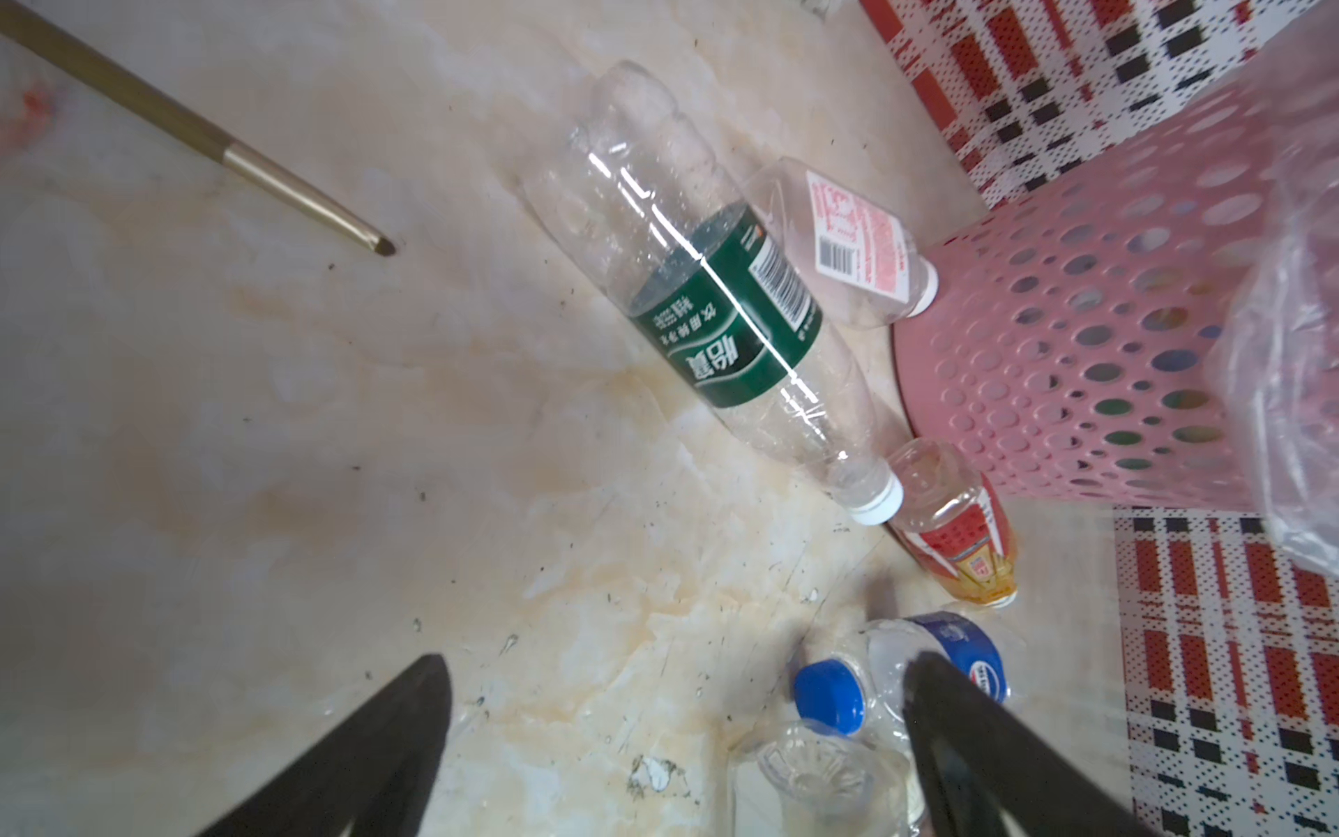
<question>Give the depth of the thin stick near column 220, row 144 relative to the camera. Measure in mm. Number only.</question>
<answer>132</answer>
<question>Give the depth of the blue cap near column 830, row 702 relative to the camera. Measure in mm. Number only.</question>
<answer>219</answer>
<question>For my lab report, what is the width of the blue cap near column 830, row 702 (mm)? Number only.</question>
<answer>32</answer>
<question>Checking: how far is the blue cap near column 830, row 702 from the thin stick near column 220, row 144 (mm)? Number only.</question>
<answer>294</answer>
